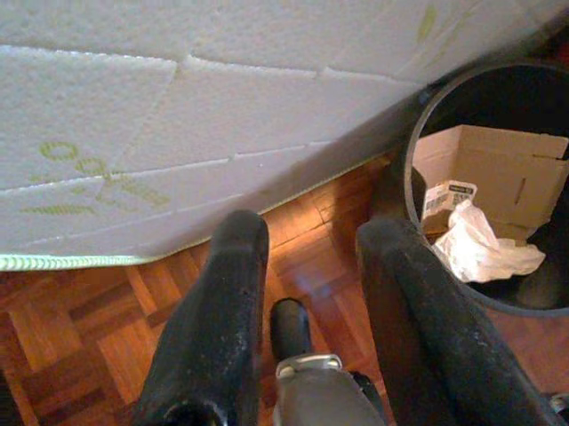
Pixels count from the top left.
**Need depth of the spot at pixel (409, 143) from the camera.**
396 millimetres.

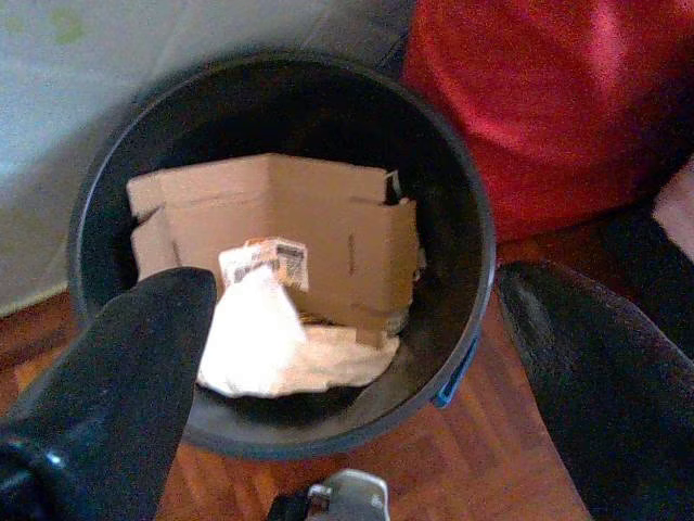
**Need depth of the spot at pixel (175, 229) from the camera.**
375 millimetres.

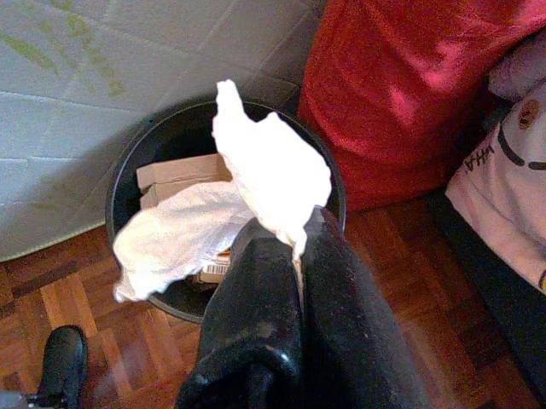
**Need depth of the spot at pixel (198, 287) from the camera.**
465 millimetres.

